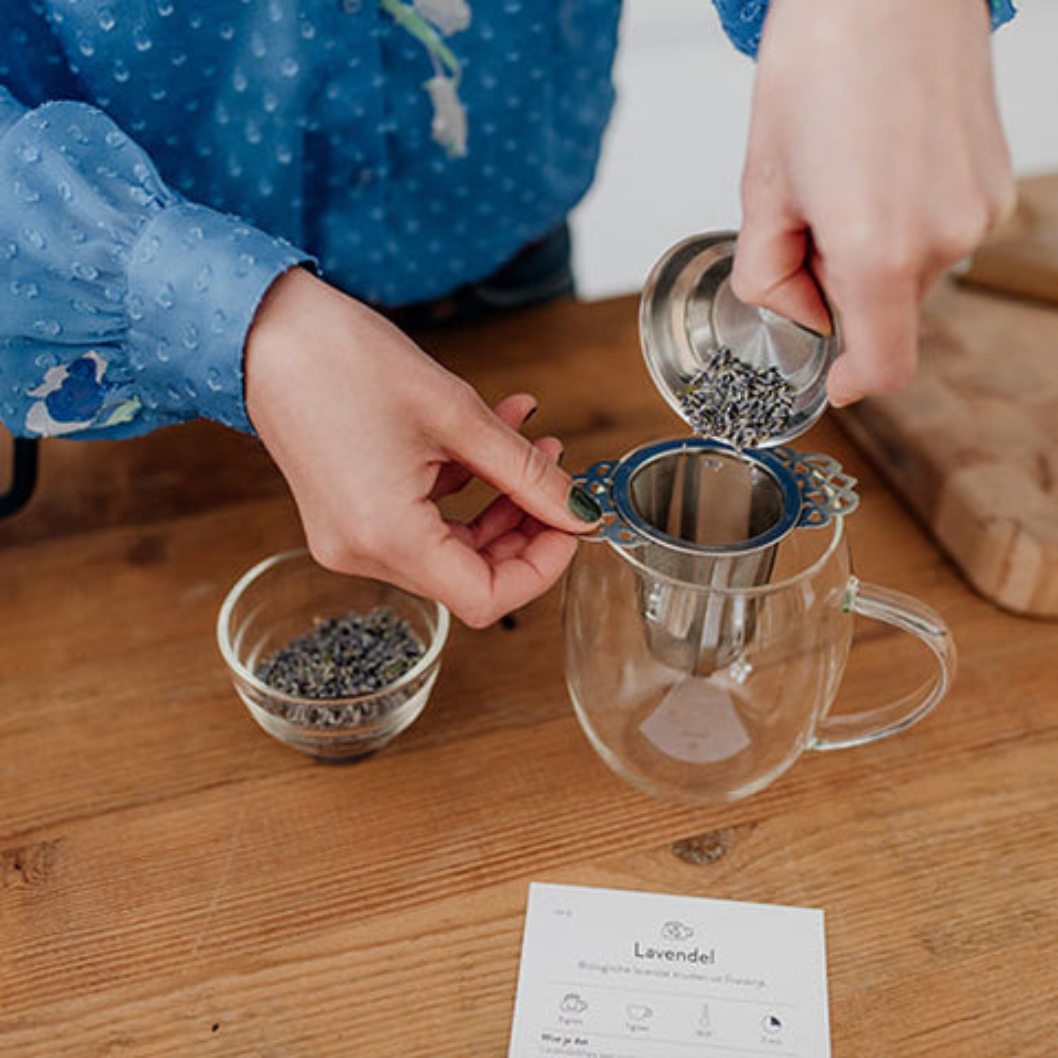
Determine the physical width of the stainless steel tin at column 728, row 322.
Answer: 67mm
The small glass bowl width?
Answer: 74mm
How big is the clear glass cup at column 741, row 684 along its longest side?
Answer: 117mm
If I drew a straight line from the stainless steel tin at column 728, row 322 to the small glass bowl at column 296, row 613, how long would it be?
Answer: 179mm
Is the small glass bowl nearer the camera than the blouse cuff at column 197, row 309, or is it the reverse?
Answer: The blouse cuff
